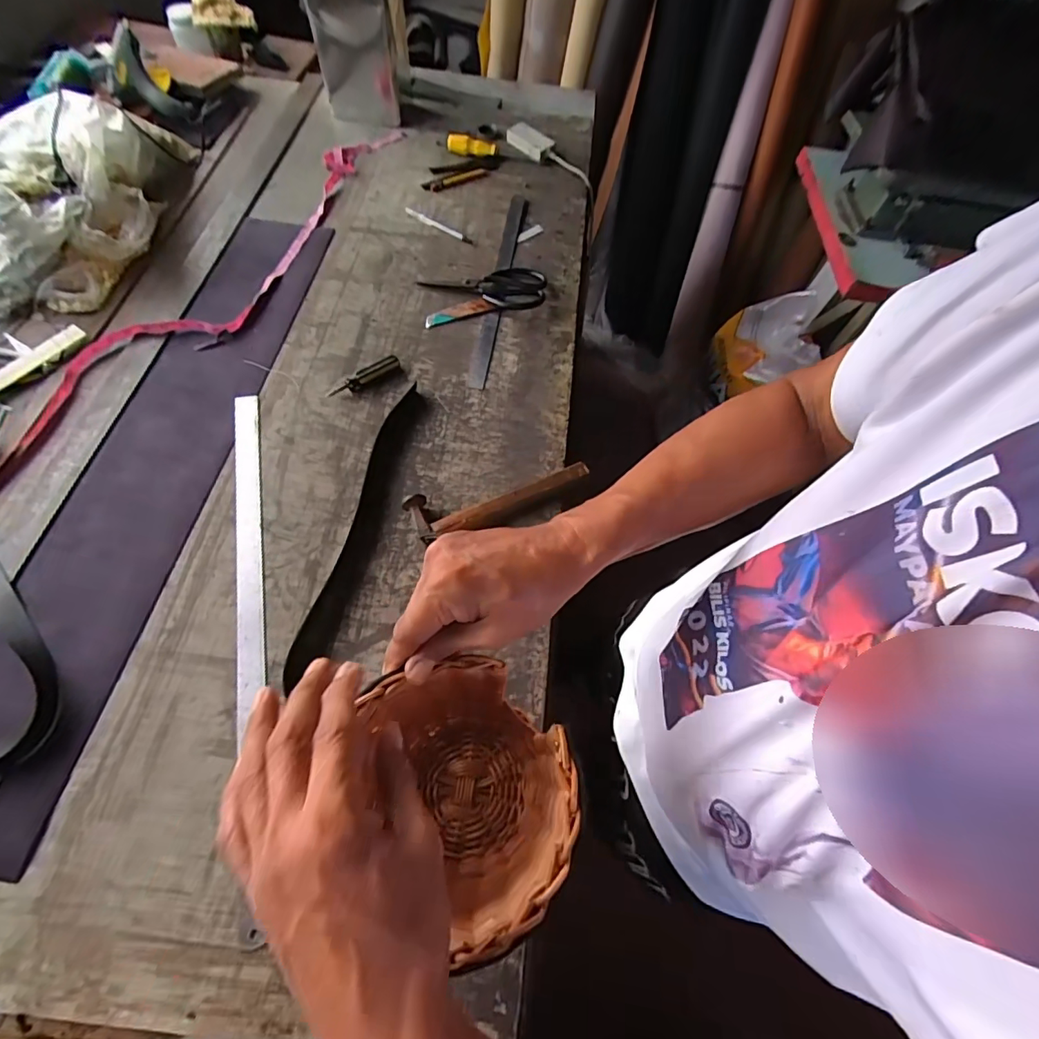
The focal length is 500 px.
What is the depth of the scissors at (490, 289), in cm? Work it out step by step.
Opposite edges: (419, 286), (547, 281)
Actual size parallel to the image plane ~ 21.3 cm
Size in the image = sqrt((547 - 419)**2 + (286 - 281)**2) = 128 px
Distance from the camera = focal length * actual size / size in the image = 500 * 21.3 / 128 = 83.2 cm
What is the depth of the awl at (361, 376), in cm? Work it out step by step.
Opposite edges: (328, 396), (399, 361)
Actual size parallel to the image plane ~ 11.6 cm
Size in the image = sqrt((399 - 328)**2 + (396 - 361)**2) = 79 px
Distance from the camera = focal length * actual size / size in the image = 500 * 11.6 / 79 = 73.4 cm
